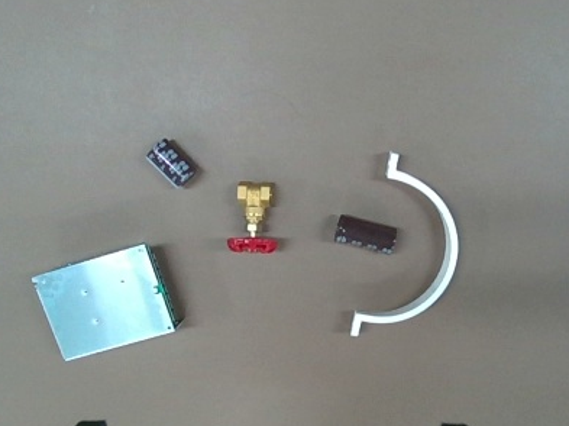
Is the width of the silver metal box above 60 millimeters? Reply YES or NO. YES
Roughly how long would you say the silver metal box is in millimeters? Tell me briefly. Best guess, 133 millimeters.
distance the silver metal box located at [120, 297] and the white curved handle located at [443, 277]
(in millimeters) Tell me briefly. 341 millimeters
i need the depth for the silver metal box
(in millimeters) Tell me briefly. Maybe 591 millimeters.
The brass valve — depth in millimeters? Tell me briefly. Roughly 581 millimeters.
